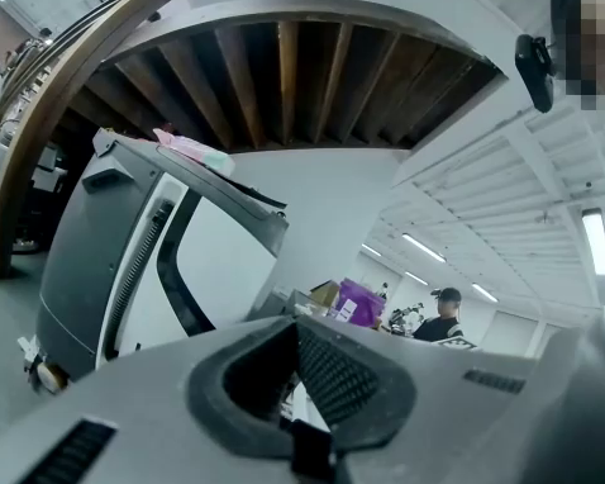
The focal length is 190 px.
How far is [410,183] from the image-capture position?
2.379 m

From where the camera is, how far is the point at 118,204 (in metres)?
0.340

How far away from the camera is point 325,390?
0.271 ft

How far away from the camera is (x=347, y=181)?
1762 mm

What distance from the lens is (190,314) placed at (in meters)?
0.423

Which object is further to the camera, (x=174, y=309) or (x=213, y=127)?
(x=213, y=127)

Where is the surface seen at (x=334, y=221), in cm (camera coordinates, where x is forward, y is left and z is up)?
(176.6, -30.4, 19.4)

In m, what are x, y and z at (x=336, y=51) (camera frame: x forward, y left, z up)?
(0.665, -0.178, 0.922)

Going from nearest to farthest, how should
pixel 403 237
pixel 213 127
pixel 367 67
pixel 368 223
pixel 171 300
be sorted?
pixel 171 300 < pixel 367 67 < pixel 213 127 < pixel 368 223 < pixel 403 237

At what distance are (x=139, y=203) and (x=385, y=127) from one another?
1969 millimetres

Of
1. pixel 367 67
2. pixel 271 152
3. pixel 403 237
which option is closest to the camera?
pixel 367 67

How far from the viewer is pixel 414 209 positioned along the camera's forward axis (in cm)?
304.3

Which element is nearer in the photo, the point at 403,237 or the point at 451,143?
the point at 451,143

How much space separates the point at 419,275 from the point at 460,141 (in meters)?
4.925

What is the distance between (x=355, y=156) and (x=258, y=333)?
6.439ft

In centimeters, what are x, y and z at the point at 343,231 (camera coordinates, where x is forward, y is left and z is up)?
(178.9, -39.1, 10.0)

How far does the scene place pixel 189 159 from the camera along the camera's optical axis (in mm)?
454

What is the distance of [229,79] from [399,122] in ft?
4.647

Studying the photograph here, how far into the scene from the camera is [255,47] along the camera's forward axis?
2.215 ft

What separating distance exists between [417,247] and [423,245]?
215 mm

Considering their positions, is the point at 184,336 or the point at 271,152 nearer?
the point at 184,336

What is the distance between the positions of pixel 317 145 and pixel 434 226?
2761mm

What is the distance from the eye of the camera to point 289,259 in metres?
1.721
